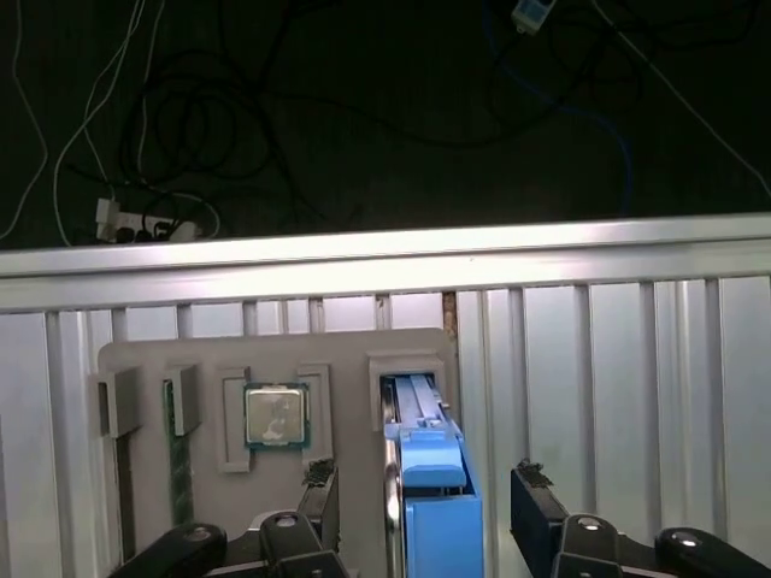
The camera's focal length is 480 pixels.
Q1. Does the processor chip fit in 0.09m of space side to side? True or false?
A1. True.

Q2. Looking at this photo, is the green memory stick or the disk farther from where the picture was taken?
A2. green memory stick

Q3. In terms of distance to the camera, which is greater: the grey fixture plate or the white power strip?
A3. white power strip

